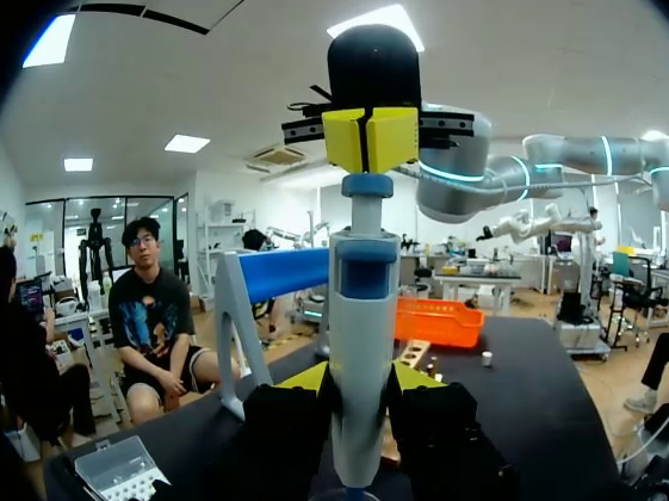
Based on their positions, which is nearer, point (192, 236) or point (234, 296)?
point (234, 296)

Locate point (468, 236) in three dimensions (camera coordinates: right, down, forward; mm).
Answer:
(2702, -316, 4651)

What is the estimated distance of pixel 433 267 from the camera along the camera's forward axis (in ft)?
13.69

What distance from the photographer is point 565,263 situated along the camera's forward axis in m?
2.90

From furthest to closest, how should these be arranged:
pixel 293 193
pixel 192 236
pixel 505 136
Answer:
1. pixel 293 193
2. pixel 192 236
3. pixel 505 136

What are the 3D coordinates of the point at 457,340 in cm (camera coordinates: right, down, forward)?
(31.1, 22.8, 56.2)

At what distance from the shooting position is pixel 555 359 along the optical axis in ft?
1.26

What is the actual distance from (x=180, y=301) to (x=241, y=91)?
215.5 centimetres

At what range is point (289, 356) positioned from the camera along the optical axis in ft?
1.92

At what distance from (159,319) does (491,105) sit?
3557 millimetres

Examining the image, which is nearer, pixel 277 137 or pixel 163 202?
pixel 277 137

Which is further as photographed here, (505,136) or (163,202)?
(163,202)

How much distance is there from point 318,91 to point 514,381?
2.73 m

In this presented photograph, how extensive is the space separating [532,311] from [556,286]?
159.6 cm

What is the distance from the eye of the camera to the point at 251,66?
5.716 feet

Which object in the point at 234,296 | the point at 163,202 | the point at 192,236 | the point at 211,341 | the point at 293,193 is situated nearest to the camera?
the point at 234,296

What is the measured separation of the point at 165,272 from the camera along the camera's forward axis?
1137 millimetres

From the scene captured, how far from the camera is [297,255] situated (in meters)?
0.42

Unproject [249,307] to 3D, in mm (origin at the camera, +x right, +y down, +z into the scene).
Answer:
(-110, 71, 307)

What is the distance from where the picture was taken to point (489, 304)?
9.967 ft

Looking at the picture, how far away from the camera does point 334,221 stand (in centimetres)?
633.8

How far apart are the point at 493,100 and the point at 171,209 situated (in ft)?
20.66

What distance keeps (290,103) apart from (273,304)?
88.71 inches
